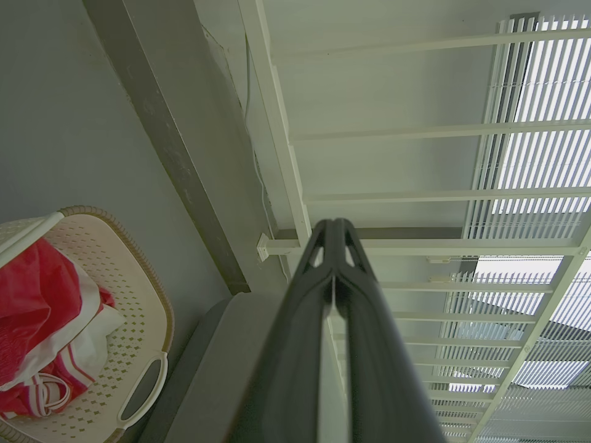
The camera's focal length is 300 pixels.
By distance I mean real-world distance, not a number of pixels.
distance from the point at x=137, y=295 to the point at x=411, y=270: 92 centimetres
the point at x=137, y=295 depth (from camera): 50 centimetres
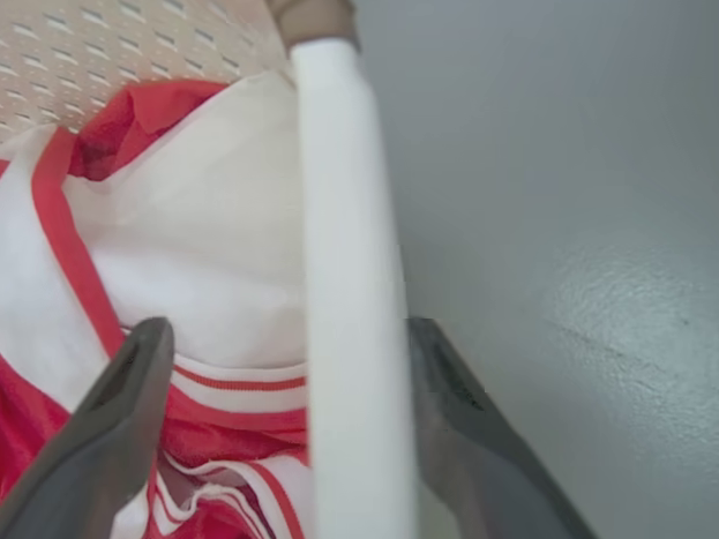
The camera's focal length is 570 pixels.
distance from the point at x=180, y=79 to the point at x=125, y=74: 2 centimetres
the point at x=47, y=284 depth (from camera): 14 centimetres
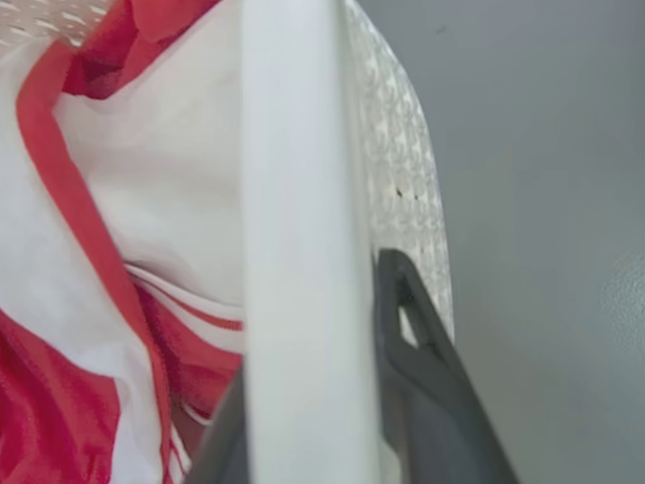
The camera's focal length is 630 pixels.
distance from the point at x=96, y=446 to the point at x=103, y=369: 3 centimetres
the point at x=90, y=454 depth (from camera): 18 centimetres
